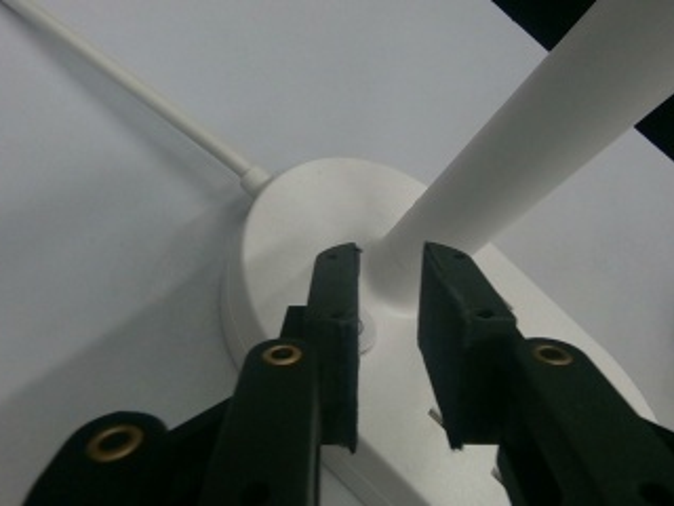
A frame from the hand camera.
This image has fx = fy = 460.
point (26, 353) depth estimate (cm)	12.2
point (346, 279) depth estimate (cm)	8.7
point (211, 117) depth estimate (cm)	19.4
